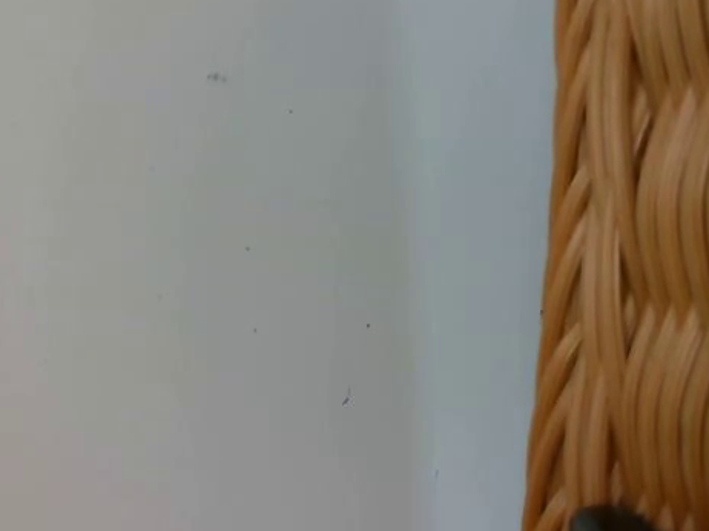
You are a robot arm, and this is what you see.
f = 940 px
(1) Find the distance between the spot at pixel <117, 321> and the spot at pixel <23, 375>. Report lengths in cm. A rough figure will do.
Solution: 3
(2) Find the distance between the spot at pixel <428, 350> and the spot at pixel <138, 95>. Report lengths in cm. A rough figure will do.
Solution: 14
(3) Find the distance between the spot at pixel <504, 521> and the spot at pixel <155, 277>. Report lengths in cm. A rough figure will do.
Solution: 16
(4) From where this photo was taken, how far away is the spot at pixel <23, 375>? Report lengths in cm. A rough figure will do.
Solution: 26
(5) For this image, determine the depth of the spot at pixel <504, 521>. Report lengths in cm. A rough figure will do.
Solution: 35
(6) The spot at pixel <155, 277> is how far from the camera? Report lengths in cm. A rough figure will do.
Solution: 29
